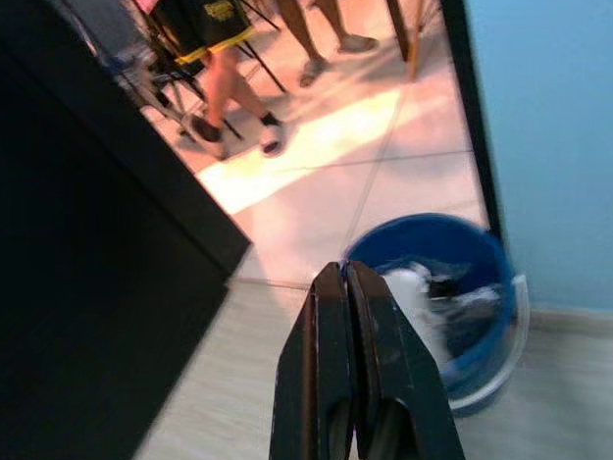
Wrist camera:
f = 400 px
How far off is the spot at pixel column 404, row 345 from whoever took this picture?
A) 7.6 cm B) 15.1 cm C) 3.8 cm
Answer: A) 7.6 cm
Measure the spot at pixel column 127, row 139 to the spot at pixel column 561, row 129, straight line.
A) 179.6 cm B) 88.2 cm
Answer: B) 88.2 cm
i need the depth for the spot at pixel column 555, row 127
A) 23.2 cm B) 82.2 cm C) 43.7 cm D) 12.3 cm
Answer: C) 43.7 cm
What is the depth value of the spot at pixel column 163, row 410?
A) 103.0 cm B) 203.3 cm
Answer: A) 103.0 cm
Range to the spot at pixel column 32, row 42?
A) 18.4 cm B) 38.5 cm C) 80.4 cm D) 8.8 cm
Answer: C) 80.4 cm
Give me the range from the camera to the spot at pixel column 419, row 342.
A) 7.8 cm B) 12.4 cm C) 4.9 cm
Answer: A) 7.8 cm
If I'm looking through this camera, how far away is the spot at pixel column 561, row 129?
A) 81.3 cm B) 43.4 cm
Answer: B) 43.4 cm
